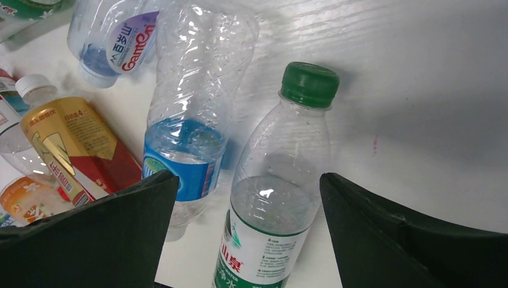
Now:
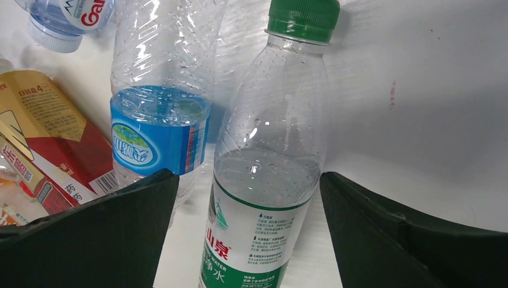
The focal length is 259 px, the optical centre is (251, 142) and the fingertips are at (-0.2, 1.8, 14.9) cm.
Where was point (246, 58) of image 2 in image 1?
[259, 106]
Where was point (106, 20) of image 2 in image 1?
[140, 63]
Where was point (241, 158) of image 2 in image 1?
[254, 193]
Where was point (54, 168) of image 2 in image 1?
[91, 183]
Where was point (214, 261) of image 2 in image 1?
[227, 273]
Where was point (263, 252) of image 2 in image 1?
[270, 268]
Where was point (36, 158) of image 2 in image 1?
[77, 173]
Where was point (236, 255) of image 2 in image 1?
[247, 269]
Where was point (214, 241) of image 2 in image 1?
[229, 256]
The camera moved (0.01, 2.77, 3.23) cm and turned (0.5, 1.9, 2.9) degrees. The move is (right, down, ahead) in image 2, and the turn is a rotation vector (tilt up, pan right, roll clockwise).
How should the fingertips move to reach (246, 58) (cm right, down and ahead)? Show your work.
In image 1: (259, 106)
Lens distortion: small
With the camera's turn undone = (259, 106) rotated by (-0.5, -1.9, -2.9) degrees = (249, 108)
Parallax in y = 108 − 58 = 50 px
Pixels from centre = 108 − 142 = -34 px
Depth = (focal length × move down − pixels from centre × move ahead) ÷ parallax = (259 × 2.77 − (-34) × 3.23) ÷ 50 = (717.43 − (-109.82)) ÷ 50 = 827.25 ÷ 50 = 16.5 cm
Right of the camera = (x − centre x) × depth ÷ focal length = (246 − 251) × 16.5 ÷ 259 = -0.3 cm
Down from the camera = (y − centre y) × depth ÷ focal length = (58 − 142) × 16.5 ÷ 259 = -5.4 cm
From the fingertips = (right, down, depth) − fingertips = (-0.3, -5.4, 16.5) − (-0.2, 1.8, 14.9) = (-0.1, -7.2, 1.6) cm
Would the fingertips close on that exact spot? no
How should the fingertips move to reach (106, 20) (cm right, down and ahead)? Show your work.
In image 1: (140, 63)
Lens distortion: small
With the camera's turn undone = (140, 63) rotated by (-0.5, -1.9, -2.9) degrees = (126, 70)
Parallax in y = 70 − 20 = 50 px
Pixels from centre = 70 − 142 = -72 px
Depth = (focal length × move down − pixels from centre × move ahead) ÷ parallax = (259 × 2.77 − (-72) × 3.23) ÷ 50 = (717.43 − (-232.56)) ÷ 50 = 949.99 ÷ 50 = 19.0 cm
Right of the camera ≈ -10.8 cm
Down from the camera ≈ -9.1 cm
From the fingertips = (right, down, depth) − fingertips = (-10.8, -9.1, 19.0) − (-0.2, 1.8, 14.9) = (-10.6, -10.9, 4.1) cm
Would the fingertips close on that exact spot? no
